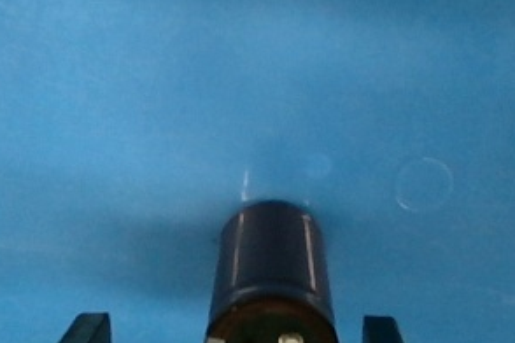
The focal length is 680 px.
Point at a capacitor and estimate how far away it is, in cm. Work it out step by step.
Pixel: (272, 301)
Opposite edges: (209, 313), (330, 293)
Apparent size = √((330 - 209)² + (313 - 293)²) = 123 px
Actual size ≈ 2.8 cm
Depth = focal length · actual size / apparent size = 680 · 2.8 / 123 = 15.5 cm
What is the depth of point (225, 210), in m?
0.189
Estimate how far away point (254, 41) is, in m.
0.173
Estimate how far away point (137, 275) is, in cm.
19.6
